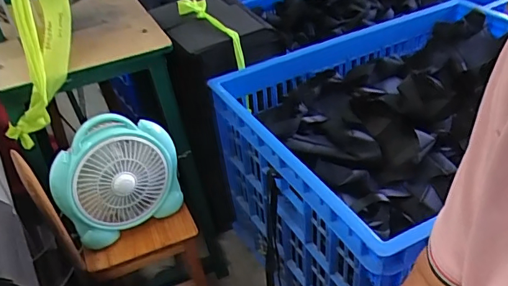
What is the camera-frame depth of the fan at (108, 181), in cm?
95.4
